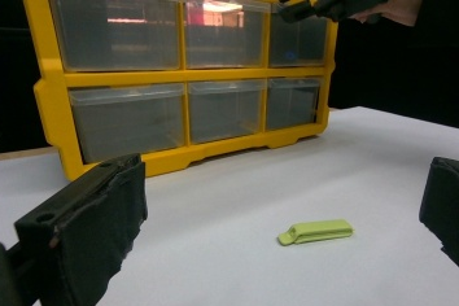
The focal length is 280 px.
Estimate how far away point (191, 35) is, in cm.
32.1
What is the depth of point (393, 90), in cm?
101.5
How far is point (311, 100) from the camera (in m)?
0.466
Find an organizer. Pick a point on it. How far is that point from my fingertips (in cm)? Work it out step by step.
Where the fingertips would meet: pixel (282, 171), depth ≈ 11.2 cm
Organizer: pixel (189, 77), depth ≈ 32.8 cm
Forward = object depth - fingertip depth = 32.8 - 11.2 = 21.6 cm
Right of the fingertips ≈ -8.7 cm
Down from the fingertips ≈ -9.8 cm
Straight-line distance = sqrt(forward^2 + right^2 + down^2) = sqrt(21.6^2 + (-8.7)^2 + (-9.8)^2) = 25.3 cm
